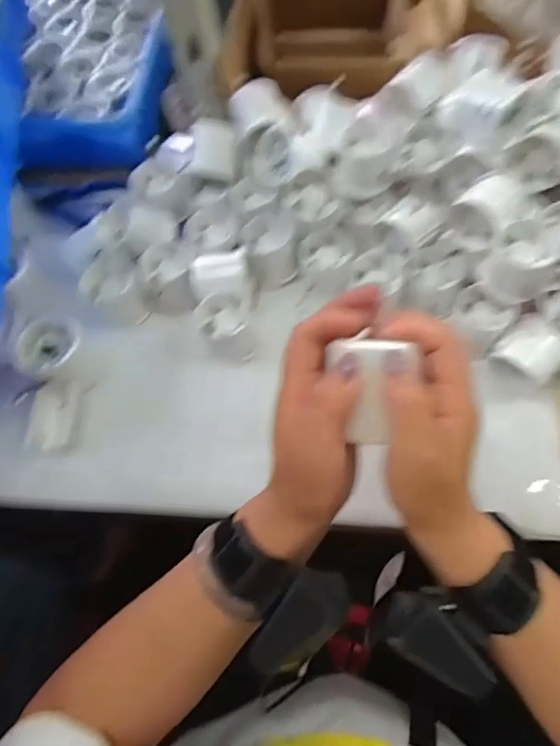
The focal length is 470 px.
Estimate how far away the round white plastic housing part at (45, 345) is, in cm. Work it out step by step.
Endpoints: (13, 348), (77, 348)
Physical size ~ 6.0 cm
Size in pixels = 77 - 13 = 64 px
Depth = focal length * physical size / size in pixels = 470 * 6.0 / 64 = 44.1 cm
